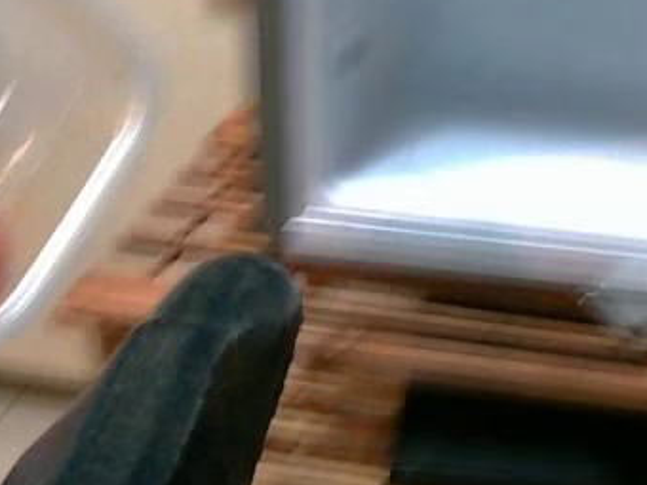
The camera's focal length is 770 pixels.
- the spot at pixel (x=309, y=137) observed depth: 16.5 inches
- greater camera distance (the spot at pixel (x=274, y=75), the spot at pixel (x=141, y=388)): the spot at pixel (x=274, y=75)
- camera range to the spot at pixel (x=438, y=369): 15.2 inches
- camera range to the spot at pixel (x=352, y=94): 18.0 inches
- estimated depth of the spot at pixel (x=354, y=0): 18.6 inches
